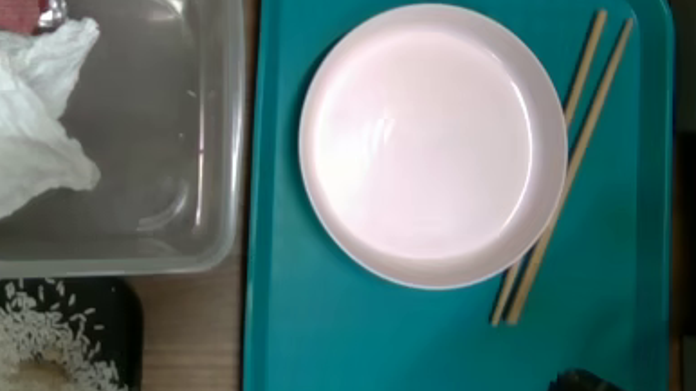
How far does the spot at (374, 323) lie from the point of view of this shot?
Close to 402 millimeters.
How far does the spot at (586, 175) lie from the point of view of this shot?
Close to 453 millimeters.
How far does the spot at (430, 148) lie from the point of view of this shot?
Close to 415 millimeters.
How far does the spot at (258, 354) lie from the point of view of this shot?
Close to 376 millimeters.
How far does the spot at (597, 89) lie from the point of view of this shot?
Close to 455 millimeters.
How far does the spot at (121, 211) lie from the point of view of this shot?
Close to 355 millimeters.
